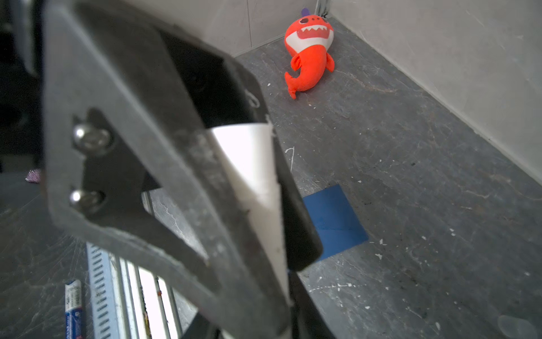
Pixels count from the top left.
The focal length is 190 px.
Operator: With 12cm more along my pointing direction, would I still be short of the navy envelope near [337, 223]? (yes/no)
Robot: yes
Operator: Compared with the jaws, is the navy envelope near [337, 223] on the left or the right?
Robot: right
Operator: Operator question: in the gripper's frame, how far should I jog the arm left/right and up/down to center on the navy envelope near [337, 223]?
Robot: right: 15.3cm; down: 16.1cm
